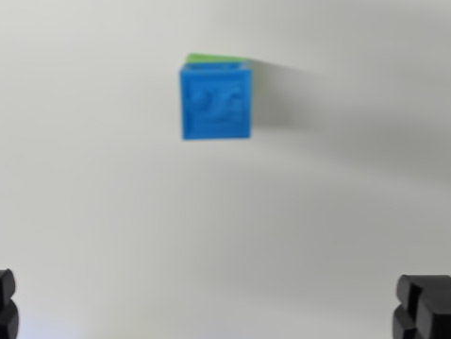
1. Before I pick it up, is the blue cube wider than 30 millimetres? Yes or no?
yes
